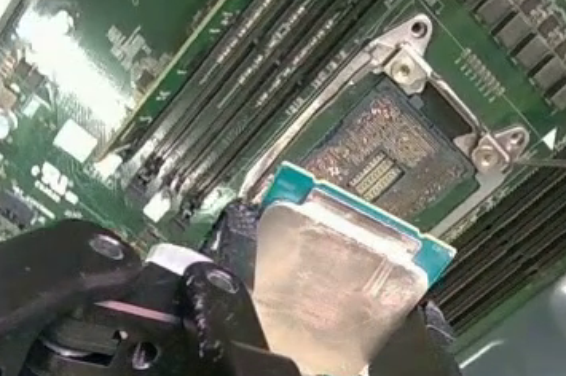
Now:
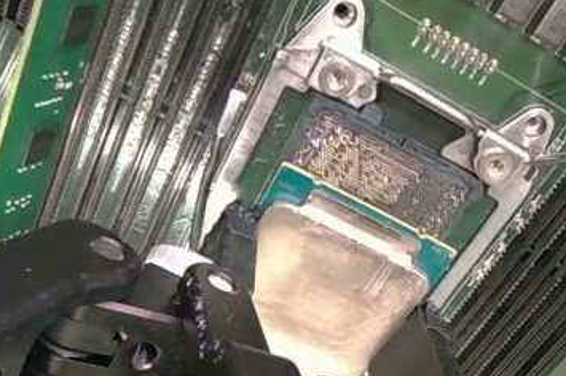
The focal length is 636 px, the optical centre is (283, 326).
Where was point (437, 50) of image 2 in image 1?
[469, 70]
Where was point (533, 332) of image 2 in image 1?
[478, 285]
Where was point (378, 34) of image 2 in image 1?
[435, 49]
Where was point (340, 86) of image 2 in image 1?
[403, 76]
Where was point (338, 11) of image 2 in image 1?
[415, 27]
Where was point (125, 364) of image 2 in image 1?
on the gripper
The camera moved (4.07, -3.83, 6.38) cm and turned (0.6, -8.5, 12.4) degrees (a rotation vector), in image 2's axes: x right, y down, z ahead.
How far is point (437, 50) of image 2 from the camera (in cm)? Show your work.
Same point in image 1: (469, 70)
Lens distortion: small
With the camera's turn undone = (469, 70) rotated by (-0.6, 8.5, -12.4) degrees = (512, 19)
Disparity in x = 512 - 437 = 75 px
Pixels from centre = 512 - 283 = 229 px
Depth = (focal length * move right - pixels from centre * move ahead) / disparity = (636 * 4.07 - 229 * 6.38) / 75 = (2588.52 - 1461.02) / 75 = 1127.5 / 75 = 15.0 cm
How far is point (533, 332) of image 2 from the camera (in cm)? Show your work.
Same point in image 1: (478, 285)
Lens distortion: small
With the camera's turn undone = (478, 285) rotated by (-0.6, 8.5, -12.4) degrees = (572, 236)
Disparity in y = 236 - 332 = -96 px
Pixels from centre = 236 - 326 = -90 px
Depth = (focal length * move down - pixels from centre * move ahead) / disparity = (636 * (-3.83) - (-90) * 6.38) / (-96) = (-2435.88 - (-574.2)) / (-96) = -1861.68 / (-96) = 19.4 cm
